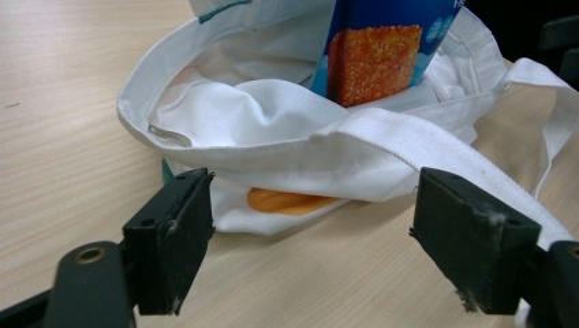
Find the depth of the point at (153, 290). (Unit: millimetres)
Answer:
About 68 mm
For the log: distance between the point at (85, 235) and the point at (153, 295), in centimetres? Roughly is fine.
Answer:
About 13 cm
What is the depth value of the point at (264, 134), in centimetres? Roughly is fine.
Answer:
About 19 cm
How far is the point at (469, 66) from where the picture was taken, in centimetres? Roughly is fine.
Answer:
About 28 cm
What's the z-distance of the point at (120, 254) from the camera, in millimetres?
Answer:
About 64 mm
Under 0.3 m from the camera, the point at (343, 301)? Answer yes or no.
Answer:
Yes
